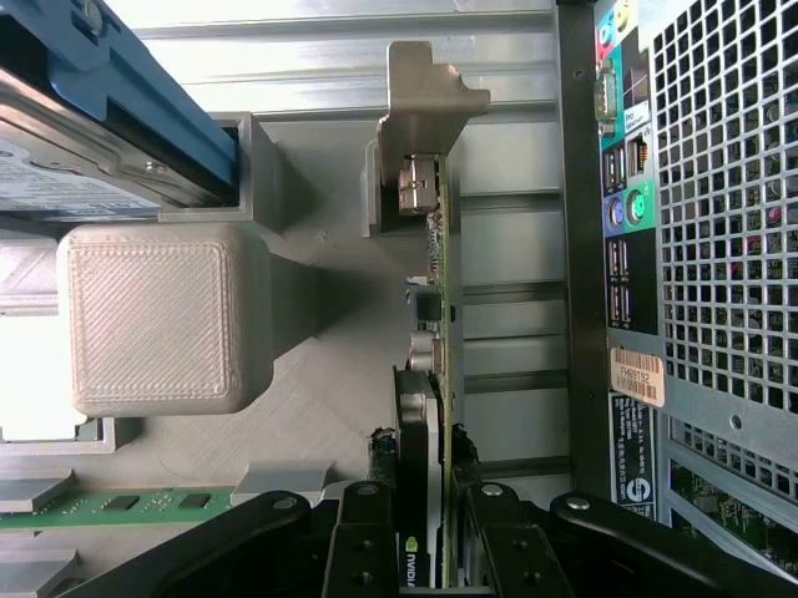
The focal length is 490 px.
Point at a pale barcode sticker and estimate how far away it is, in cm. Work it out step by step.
Location: (636, 373)
Endpoints: (637, 353), (637, 399)
Size in the image = 399 - 353 = 46 px
True size: about 1.7 cm
Depth = focal length * true size / size in the image = 490 * 1.7 / 46 = 18.1 cm
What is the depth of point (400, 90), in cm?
9.0
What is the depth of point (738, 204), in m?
0.128
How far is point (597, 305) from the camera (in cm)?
20.2
